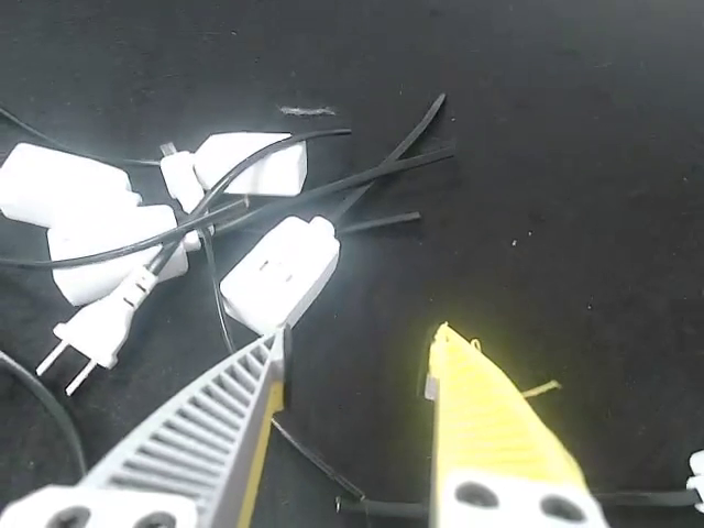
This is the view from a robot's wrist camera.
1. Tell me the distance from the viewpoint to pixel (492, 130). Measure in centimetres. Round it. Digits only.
28
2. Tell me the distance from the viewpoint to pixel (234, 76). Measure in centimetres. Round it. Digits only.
30
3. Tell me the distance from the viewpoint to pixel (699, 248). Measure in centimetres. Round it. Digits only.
25
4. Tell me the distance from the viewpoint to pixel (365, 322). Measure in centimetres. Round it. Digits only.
21
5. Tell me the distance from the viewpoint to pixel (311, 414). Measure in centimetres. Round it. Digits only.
19
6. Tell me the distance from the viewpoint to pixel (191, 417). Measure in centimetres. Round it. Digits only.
9
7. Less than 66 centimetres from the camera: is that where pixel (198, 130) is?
Yes
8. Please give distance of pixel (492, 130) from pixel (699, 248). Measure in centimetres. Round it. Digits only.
12
